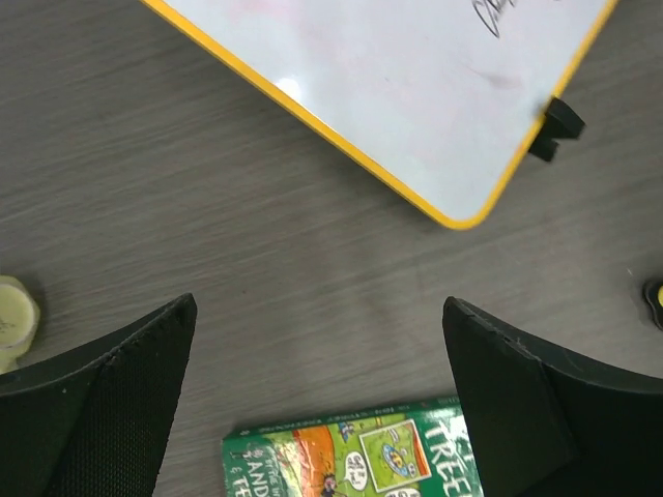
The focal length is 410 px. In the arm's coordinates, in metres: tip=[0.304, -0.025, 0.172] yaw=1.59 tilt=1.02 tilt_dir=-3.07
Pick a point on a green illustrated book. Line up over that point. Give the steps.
Green illustrated book: pixel (410, 449)
Going straight down, the gripper lands at: (345, 304)
Offset right in the picture ≈ 0.043 m
Offset up in the picture ≈ -0.097 m
Picture right, in the arm's axes = (cos(yaw), sin(yaw)) = (cos(1.59), sin(1.59)) = (-0.019, 1.000)
Picture up, in the arm's axes = (-sin(yaw), cos(yaw)) = (-1.000, -0.019)
Move = offset right × picture right + offset up × picture up = 0.043 × (-0.019, 1.000) + (-0.097) × (-1.000, -0.019) = (0.096, 0.045) m
Goal = tip + move = (0.304, -0.025) + (0.096, 0.045) = (0.400, 0.020) m
Distance to move = √(0.096² + 0.045²) = 0.106 m
Lined up already (within 0.02 m)? 0.106 ≥ 0.02, so no
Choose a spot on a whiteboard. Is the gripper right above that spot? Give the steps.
Whiteboard: pixel (433, 92)
Going straight down, the gripper lands at: (345, 304)
Offset right in the picture ≈ 0.058 m
Offset up in the picture ≈ 0.128 m
Picture right, in the arm's axes = (cos(yaw), sin(yaw)) = (cos(1.59), sin(1.59)) = (-0.019, 1.000)
Picture up, in the arm's axes = (-sin(yaw), cos(yaw)) = (-1.000, -0.019)
Move = offset right × picture right + offset up × picture up = 0.058 × (-0.019, 1.000) + 0.128 × (-1.000, -0.019) = (-0.129, 0.056) m
Goal = tip + move = (0.304, -0.025) + (-0.129, 0.056) = (0.175, 0.031) m
Distance to move = √((-0.129)² + 0.056²) = 0.141 m
Lined up (within 0.02 m)? 0.141 ≥ 0.02, so no
